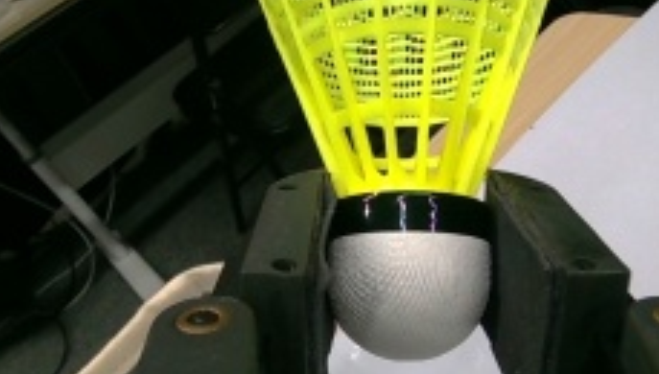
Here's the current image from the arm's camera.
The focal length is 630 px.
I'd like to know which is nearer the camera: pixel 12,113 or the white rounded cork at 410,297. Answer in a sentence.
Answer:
Measured from the camera, the closer of pixel 12,113 and the white rounded cork at 410,297 is the white rounded cork at 410,297.
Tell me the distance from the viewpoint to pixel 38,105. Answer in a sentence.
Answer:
From where the picture was taken, pixel 38,105 is about 149.8 cm away.
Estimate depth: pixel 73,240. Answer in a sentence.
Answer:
Relative to the camera, pixel 73,240 sits at a depth of 180.7 cm.
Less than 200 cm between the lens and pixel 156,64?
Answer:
Yes.
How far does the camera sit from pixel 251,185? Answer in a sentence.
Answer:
The camera sees pixel 251,185 at a depth of 161.9 cm.
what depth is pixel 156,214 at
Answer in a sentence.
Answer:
The camera sees pixel 156,214 at a depth of 181.2 cm.
